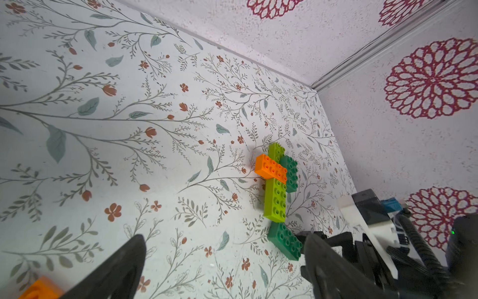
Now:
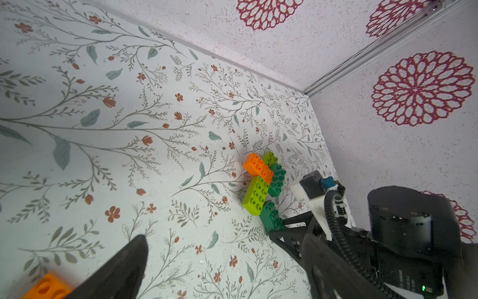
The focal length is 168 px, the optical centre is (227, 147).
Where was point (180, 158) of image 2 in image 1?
[186, 151]
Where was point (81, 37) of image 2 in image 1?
[79, 21]
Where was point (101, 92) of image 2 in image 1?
[101, 80]
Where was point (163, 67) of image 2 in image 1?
[167, 56]
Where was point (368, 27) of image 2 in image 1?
[381, 14]
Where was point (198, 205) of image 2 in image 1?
[206, 203]
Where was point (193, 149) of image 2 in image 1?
[200, 142]
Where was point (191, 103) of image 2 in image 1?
[197, 94]
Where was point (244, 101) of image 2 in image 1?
[252, 93]
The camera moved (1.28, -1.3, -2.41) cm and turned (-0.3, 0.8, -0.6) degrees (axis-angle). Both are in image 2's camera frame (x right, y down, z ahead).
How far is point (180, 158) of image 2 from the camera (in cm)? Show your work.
Same point in image 1: (186, 151)
Lens distortion: small
Without the rotation = (186, 151) rotated by (0.3, -0.8, 0.6) degrees = (183, 150)
Disparity in y = 150 - 158 = -8 px, too small to triangulate
Estimated depth ~ 28.8 cm
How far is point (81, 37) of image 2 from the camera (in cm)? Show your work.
Same point in image 1: (79, 21)
Lens distortion: small, but non-square pixels can throw off triangulation
Estimated depth ~ 26.0 cm
